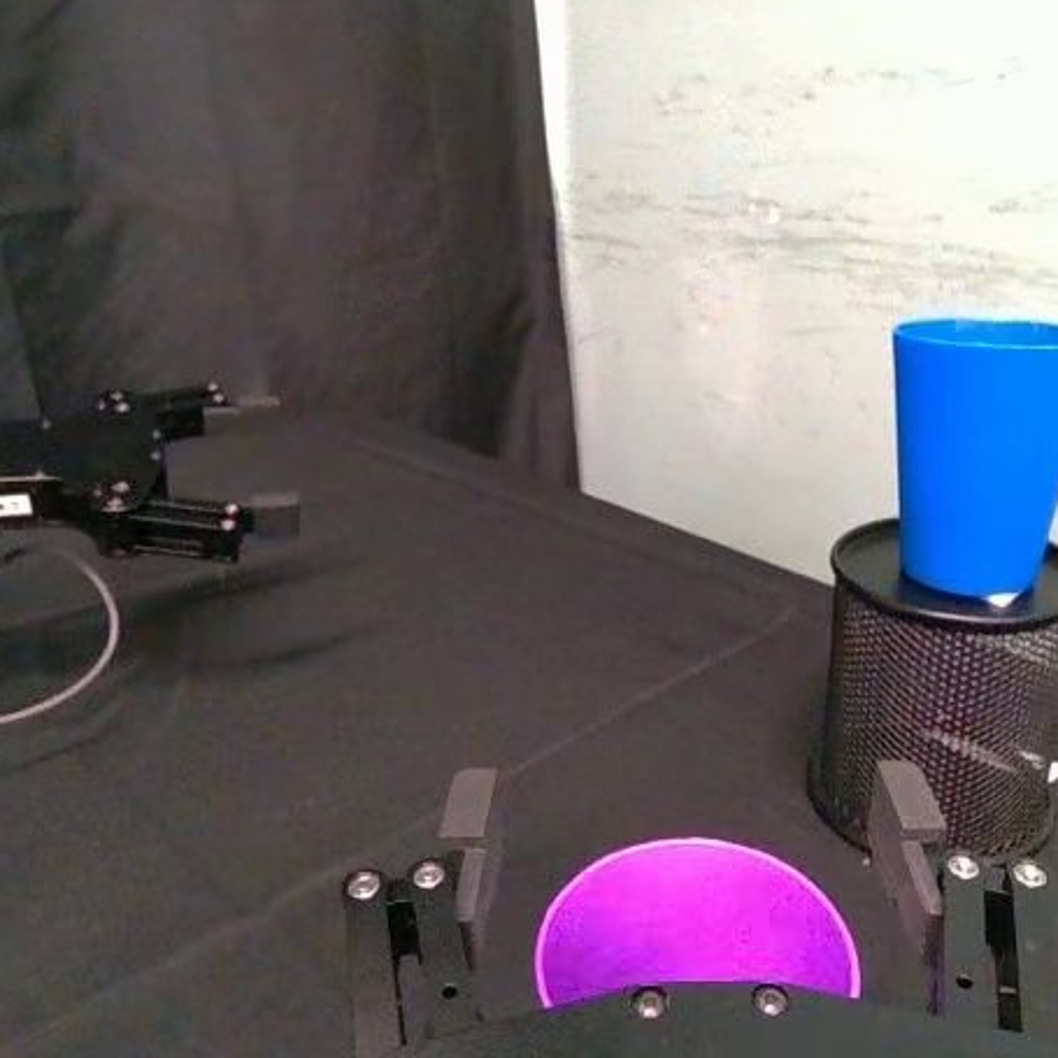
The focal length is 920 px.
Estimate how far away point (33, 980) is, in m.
0.271
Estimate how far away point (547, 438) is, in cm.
111.1
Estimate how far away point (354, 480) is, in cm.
71.4
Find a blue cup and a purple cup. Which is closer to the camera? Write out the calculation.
Blue cup: at (989, 394), depth: about 26.6 cm
Purple cup: at (696, 908), depth: about 20.4 cm
Compare the depths: 20.4 < 26.6
Closer: purple cup
